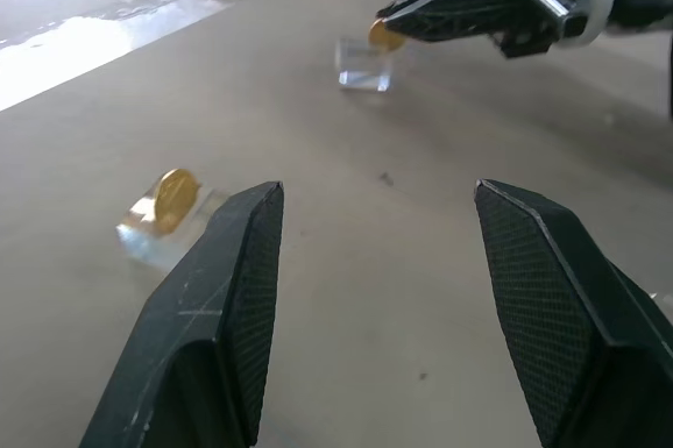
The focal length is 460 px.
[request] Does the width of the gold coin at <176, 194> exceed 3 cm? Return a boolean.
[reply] false
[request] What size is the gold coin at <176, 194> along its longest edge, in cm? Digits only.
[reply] 2.5
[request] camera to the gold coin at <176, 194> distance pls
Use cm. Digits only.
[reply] 17.3
